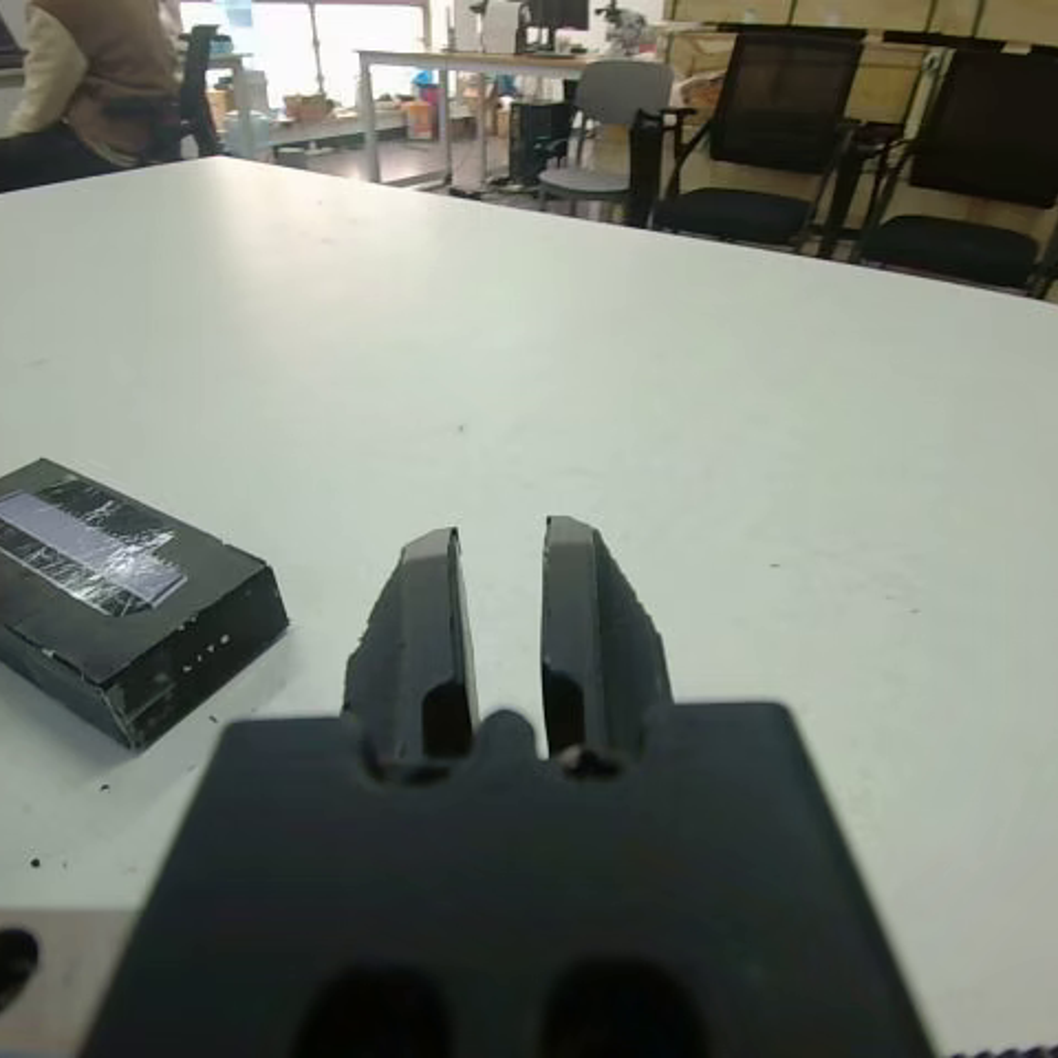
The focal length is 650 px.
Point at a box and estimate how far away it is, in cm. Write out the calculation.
Location: (128, 611)
Opposite edges: (20, 673), (141, 505)
Size in pixels = √((141 − 20)² + (673 − 505)²) = 207 px
Actual size ≈ 6.0 cm
Distance = focal length × actual size / size in pixels = 650 × 6.0 / 207 = 18.8 cm
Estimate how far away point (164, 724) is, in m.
0.17
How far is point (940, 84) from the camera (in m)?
2.02
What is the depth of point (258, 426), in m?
0.30
